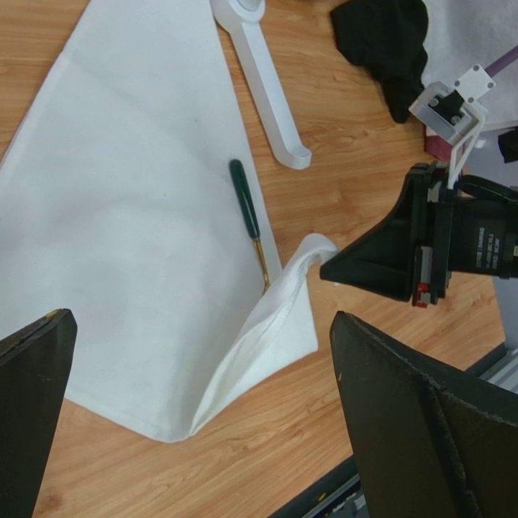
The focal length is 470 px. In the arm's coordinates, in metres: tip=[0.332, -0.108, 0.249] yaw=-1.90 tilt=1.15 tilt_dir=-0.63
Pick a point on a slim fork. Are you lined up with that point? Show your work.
Slim fork: at (247, 221)
Spot straight below the gripper: (24, 337)
Gap right in the image ≈ 0.210 m
Gap up in the image ≈ 0.122 m
Image right, in the arm's axes = (cos(yaw), sin(yaw)) = (cos(-1.90), sin(-1.90)) = (-0.323, -0.946)
Image up, in the arm's axes = (-sin(yaw), cos(yaw)) = (0.946, -0.323)
Move = gap right · image right + gap up · image up = 0.210 · (-0.323, -0.946) + 0.122 · (0.946, -0.323) = (0.048, -0.238) m
Goal = tip + move = (0.332, -0.108) + (0.048, -0.238) = (0.380, -0.346) m
Distance to move = √(0.048² + (-0.238)²) = 0.243 m
Lined up (within 0.02 m)? 0.243 ≥ 0.02, so no
